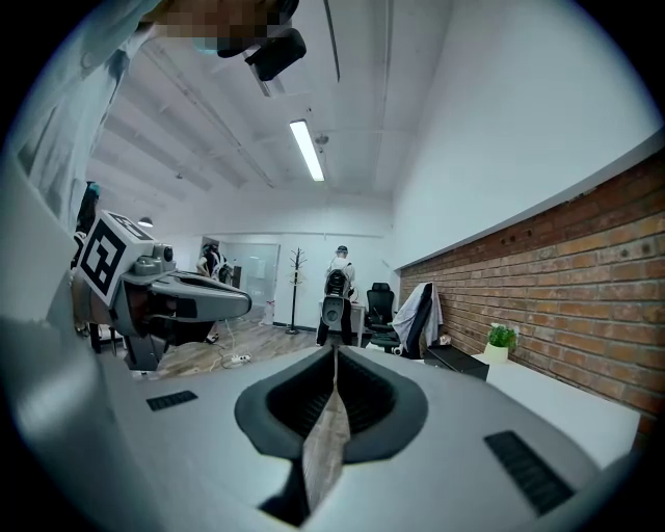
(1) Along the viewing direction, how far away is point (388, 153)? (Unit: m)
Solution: 2.18
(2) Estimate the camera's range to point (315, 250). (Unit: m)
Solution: 3.29
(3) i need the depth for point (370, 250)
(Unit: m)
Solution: 3.18
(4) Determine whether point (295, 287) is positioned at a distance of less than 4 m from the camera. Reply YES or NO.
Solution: YES
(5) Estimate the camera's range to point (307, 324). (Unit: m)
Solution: 3.06
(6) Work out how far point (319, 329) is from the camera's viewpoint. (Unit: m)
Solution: 2.40
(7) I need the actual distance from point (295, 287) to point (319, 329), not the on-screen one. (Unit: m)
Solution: 1.14
